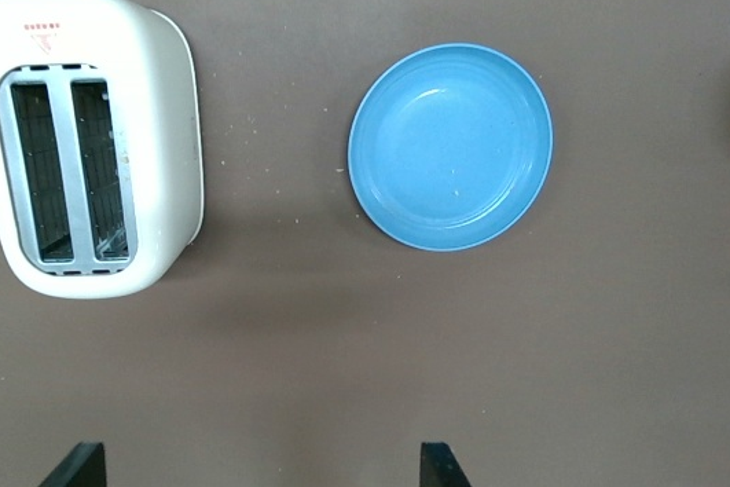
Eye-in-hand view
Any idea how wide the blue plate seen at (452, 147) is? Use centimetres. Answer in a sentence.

The true width of the blue plate seen at (452, 147) is 19.9 centimetres.

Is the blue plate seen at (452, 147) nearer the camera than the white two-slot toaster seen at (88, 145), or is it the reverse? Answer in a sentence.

In this photo, of the blue plate seen at (452, 147) and the white two-slot toaster seen at (88, 145), the one closer to the camera is the white two-slot toaster.

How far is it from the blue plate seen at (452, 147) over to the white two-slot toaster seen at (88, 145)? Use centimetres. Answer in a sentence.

The distance of the blue plate seen at (452, 147) from the white two-slot toaster seen at (88, 145) is about 34.0 centimetres.

